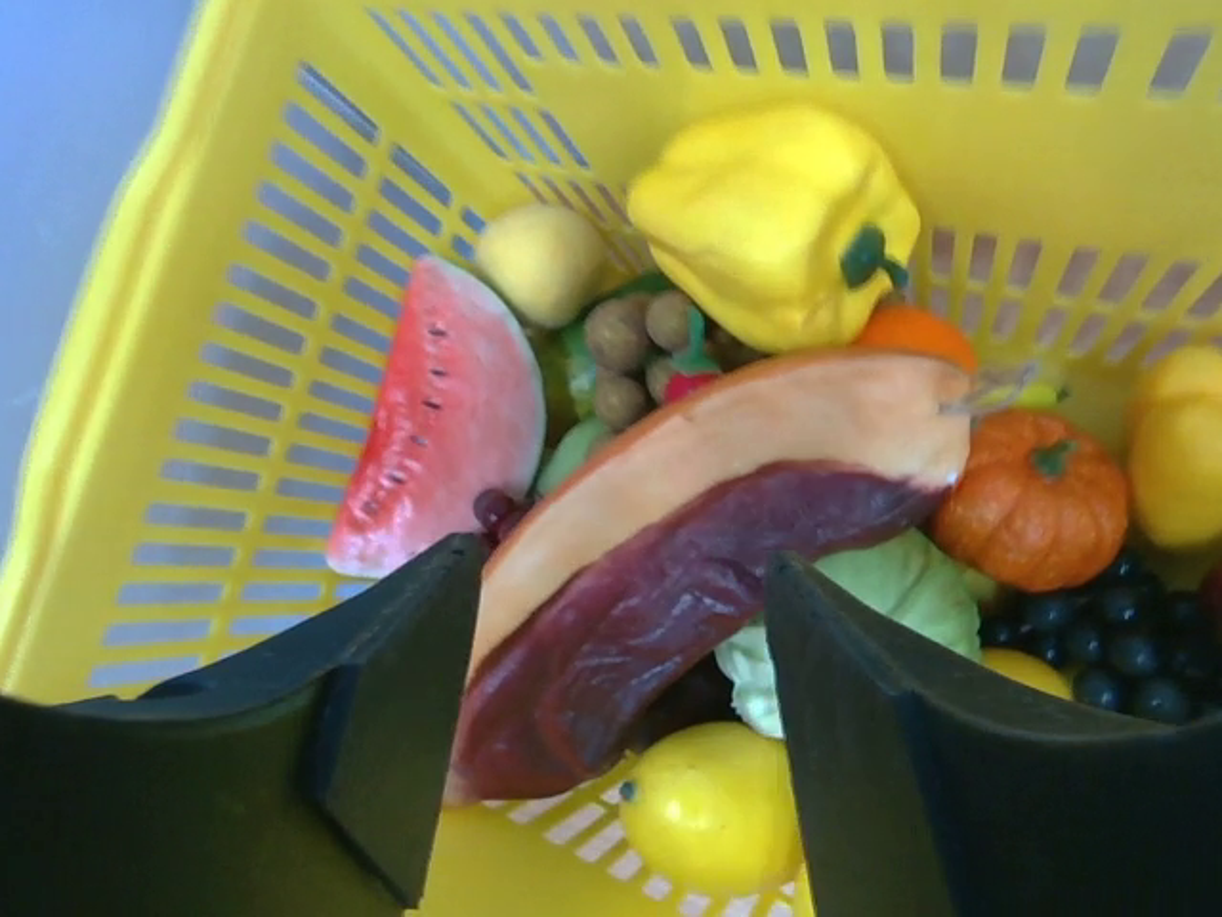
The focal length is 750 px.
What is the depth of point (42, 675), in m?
0.26
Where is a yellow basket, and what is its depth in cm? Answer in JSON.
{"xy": [340, 138], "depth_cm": 30.7}
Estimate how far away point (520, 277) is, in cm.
35.7
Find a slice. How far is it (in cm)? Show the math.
Location: (461, 419)
Opposite edges: (375, 411), (537, 461)
Size in the image = √((537 - 375)² + (461 - 411)²) = 170 px
Actual size ≈ 8.0 cm
Distance = focal length × actual size / size in the image = 750 × 8.0 / 170 = 35.3 cm
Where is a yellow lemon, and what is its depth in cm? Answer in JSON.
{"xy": [707, 797], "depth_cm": 26.0}
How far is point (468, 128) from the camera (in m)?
0.34
